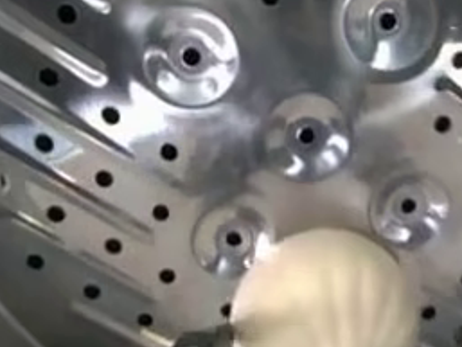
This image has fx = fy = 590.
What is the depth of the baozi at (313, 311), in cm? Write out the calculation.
True size ≈ 7.8 cm
Opposite edges: (234, 311), (419, 311)
Apparent size = 419 − 234 = 185 px
Distance from the camera = focal length × true size / apparent size = 590 × 7.8 / 185 = 24.9 cm
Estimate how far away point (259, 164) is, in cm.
23.0
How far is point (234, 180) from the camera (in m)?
0.231
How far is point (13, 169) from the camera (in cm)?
21.9
